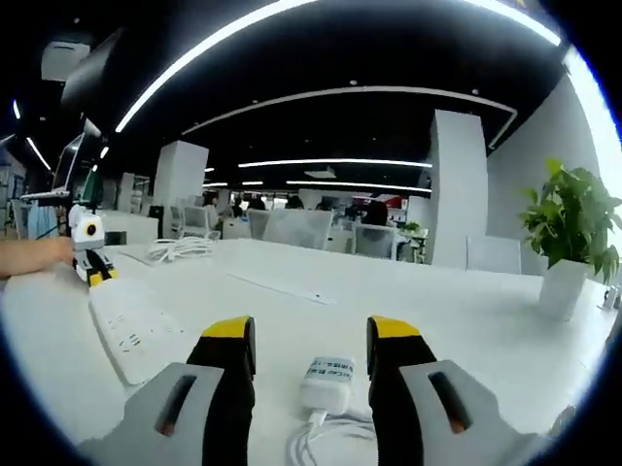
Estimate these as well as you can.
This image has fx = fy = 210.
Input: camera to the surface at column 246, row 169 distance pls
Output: 5026 mm
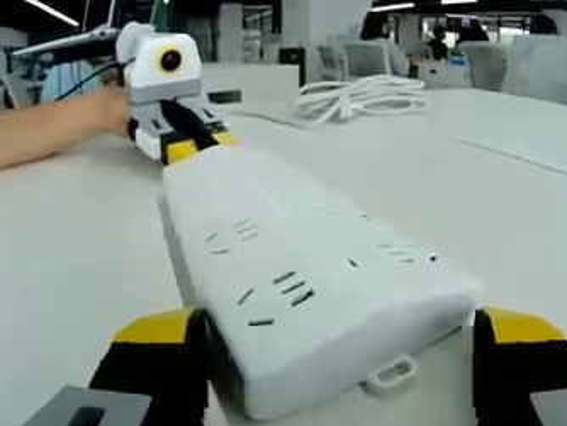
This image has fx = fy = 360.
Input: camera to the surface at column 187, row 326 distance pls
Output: 102 mm
